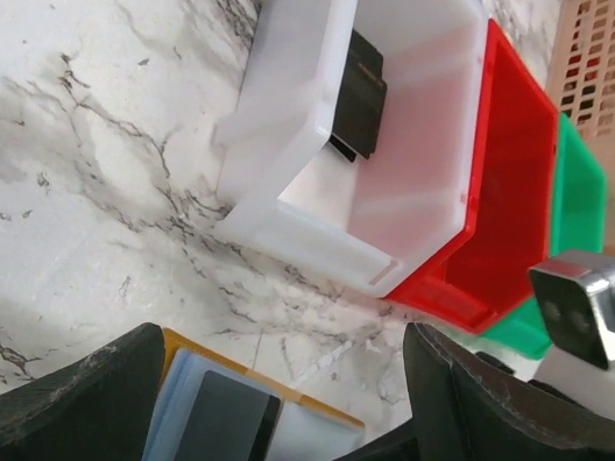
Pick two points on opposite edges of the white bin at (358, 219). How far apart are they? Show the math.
True size ~ 14.0 cm
Edges: (220, 122), (472, 146)
Size in the image = sqrt((472 - 220)**2 + (146 - 122)**2) = 253 px
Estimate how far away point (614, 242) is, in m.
0.515
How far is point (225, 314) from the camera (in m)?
0.261
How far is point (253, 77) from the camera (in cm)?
26.3
